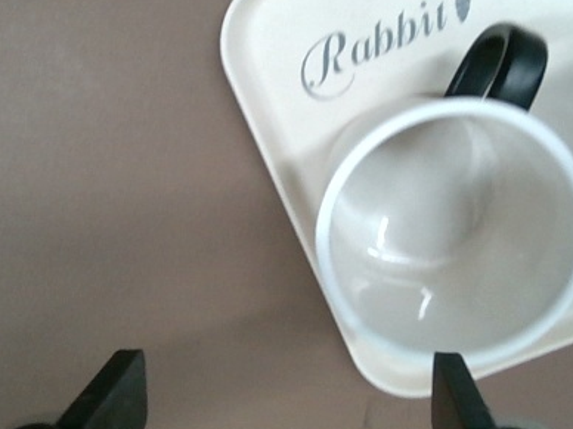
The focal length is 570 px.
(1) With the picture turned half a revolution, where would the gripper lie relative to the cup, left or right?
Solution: Right.
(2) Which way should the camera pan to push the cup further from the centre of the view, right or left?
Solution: Left.
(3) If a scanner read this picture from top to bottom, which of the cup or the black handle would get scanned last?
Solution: The cup.
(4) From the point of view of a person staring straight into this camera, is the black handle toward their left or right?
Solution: Left.
